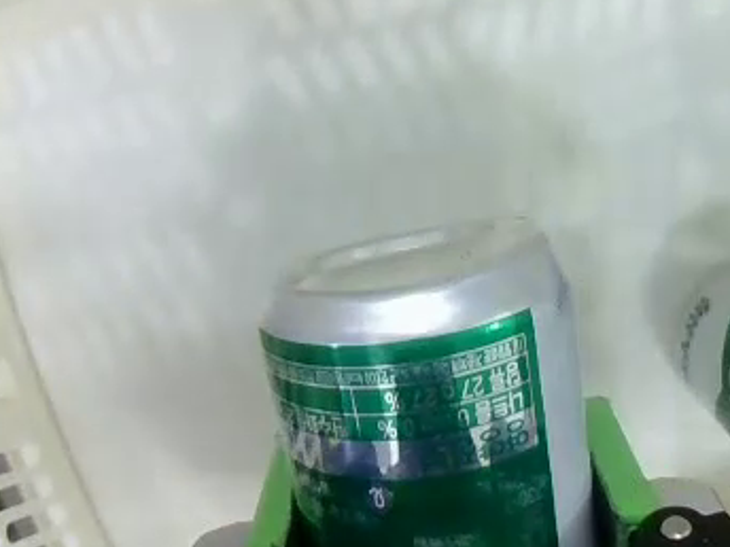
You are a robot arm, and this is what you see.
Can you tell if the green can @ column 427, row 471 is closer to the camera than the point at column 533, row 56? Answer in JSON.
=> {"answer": true}
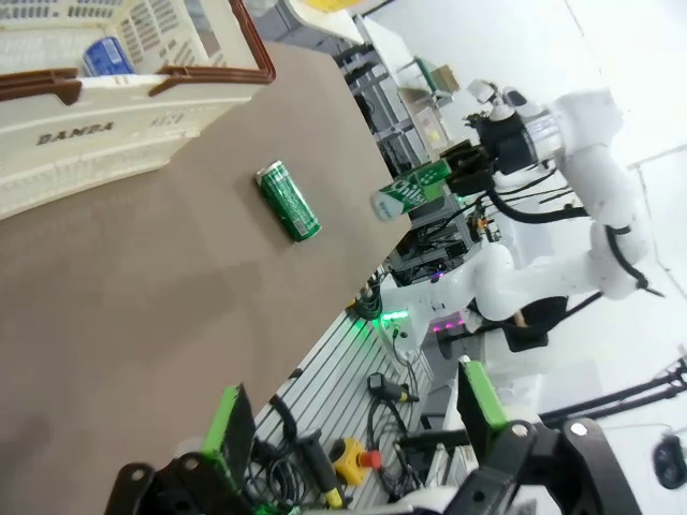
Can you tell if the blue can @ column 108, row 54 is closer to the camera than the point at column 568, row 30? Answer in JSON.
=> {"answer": true}
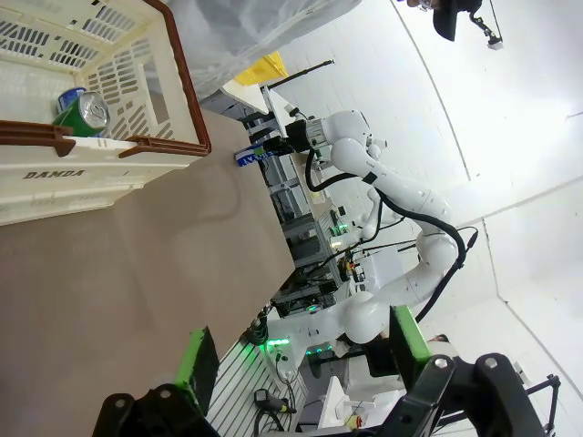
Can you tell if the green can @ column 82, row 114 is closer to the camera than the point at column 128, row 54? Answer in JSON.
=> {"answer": true}
